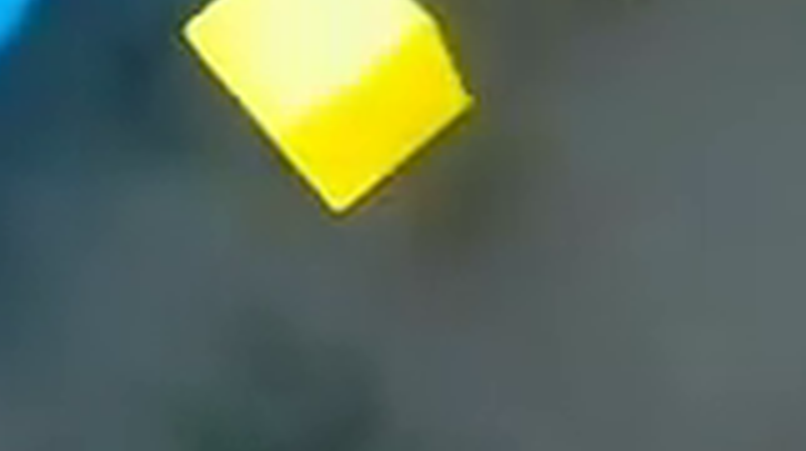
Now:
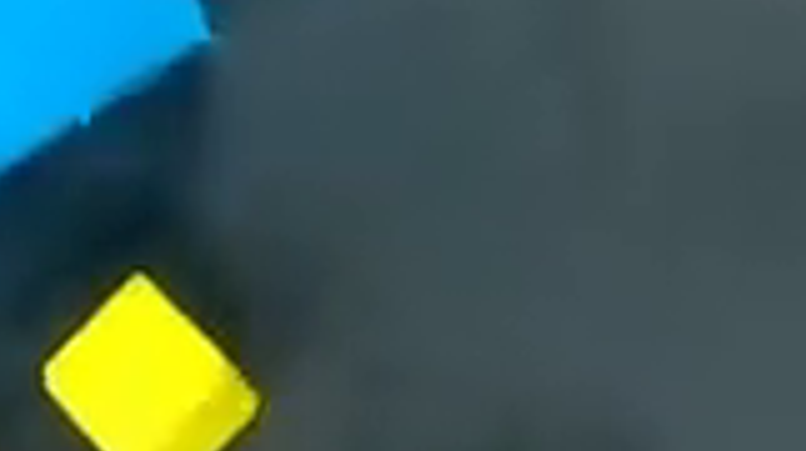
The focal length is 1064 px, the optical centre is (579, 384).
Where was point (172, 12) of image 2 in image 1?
out of view
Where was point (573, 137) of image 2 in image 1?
out of view
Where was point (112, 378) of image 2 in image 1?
out of view
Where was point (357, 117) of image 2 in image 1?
out of view
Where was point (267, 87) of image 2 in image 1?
out of view
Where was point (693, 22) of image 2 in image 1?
out of view
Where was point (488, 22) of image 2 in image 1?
out of view
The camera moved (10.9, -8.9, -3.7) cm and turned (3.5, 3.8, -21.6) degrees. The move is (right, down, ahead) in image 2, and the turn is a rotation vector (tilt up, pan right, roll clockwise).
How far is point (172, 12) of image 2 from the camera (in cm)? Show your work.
In image 1: out of view, so can't triangulate
Depth by eye: about 23.4 cm
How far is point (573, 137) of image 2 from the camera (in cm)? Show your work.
In image 1: out of view, so can't triangulate
Depth by eye: about 24.7 cm
